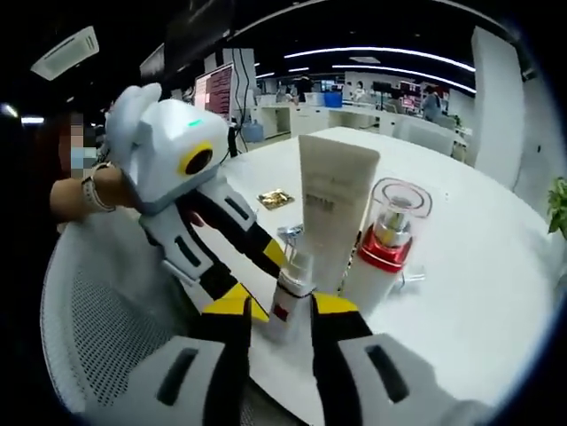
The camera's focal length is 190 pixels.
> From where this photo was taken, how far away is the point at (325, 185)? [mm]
123 millimetres
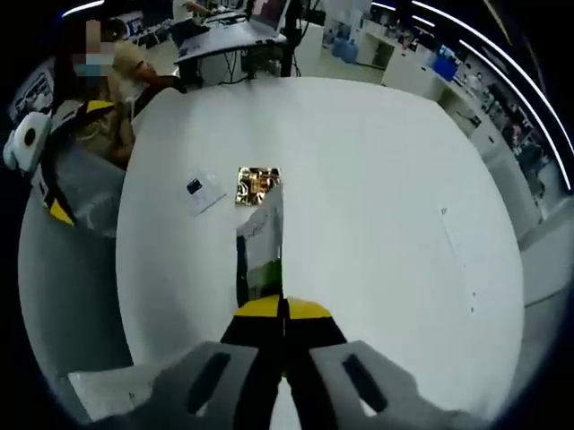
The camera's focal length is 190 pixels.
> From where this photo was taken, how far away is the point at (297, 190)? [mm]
269 millimetres
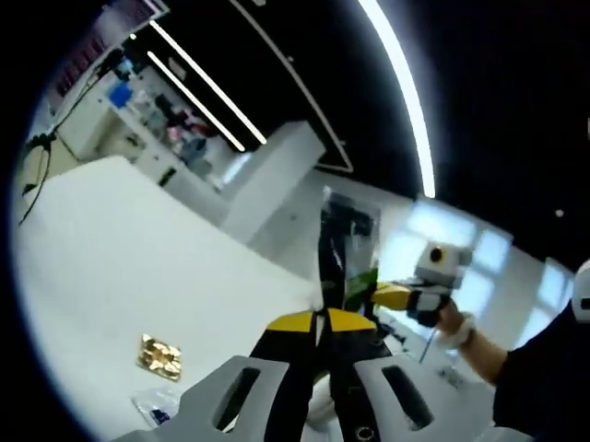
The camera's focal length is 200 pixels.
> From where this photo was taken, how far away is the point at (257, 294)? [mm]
663 millimetres
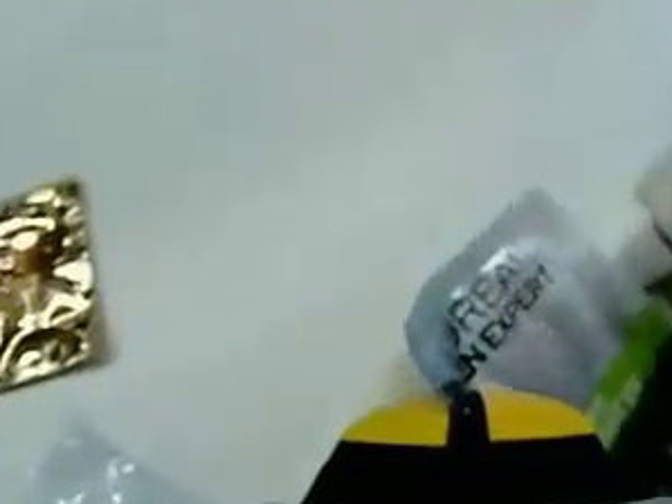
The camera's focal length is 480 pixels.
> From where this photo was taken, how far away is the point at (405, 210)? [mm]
169 millimetres
